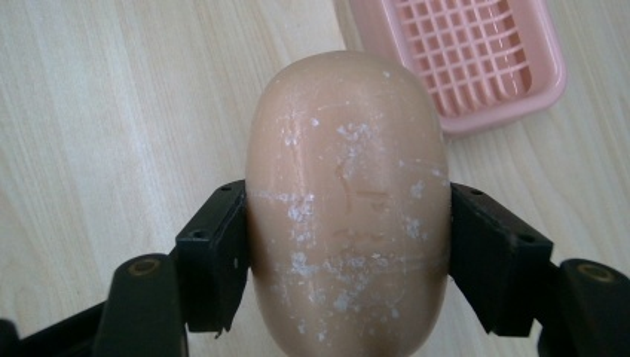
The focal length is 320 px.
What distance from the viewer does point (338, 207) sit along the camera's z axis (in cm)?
6.9

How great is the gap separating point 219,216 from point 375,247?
1.37 inches

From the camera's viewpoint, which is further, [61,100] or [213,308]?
[61,100]

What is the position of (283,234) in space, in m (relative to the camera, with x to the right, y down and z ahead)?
(-0.007, 0.012, 0.071)

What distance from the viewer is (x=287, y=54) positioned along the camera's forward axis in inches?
7.07

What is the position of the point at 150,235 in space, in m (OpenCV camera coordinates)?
(-0.084, 0.029, 0.165)

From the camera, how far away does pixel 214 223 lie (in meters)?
0.068

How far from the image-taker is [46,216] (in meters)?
0.160

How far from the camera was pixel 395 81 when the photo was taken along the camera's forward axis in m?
0.074

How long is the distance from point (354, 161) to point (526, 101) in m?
0.134

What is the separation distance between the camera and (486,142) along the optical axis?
0.188 meters

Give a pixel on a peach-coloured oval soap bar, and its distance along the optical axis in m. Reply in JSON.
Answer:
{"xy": [345, 201], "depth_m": 0.069}

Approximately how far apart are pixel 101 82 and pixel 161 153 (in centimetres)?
4.9

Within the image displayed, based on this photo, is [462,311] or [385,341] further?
[462,311]

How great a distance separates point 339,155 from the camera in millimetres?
69

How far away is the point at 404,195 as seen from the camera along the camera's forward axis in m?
0.070

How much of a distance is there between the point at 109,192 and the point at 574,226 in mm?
262

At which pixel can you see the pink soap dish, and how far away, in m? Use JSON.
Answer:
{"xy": [476, 57], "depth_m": 0.170}
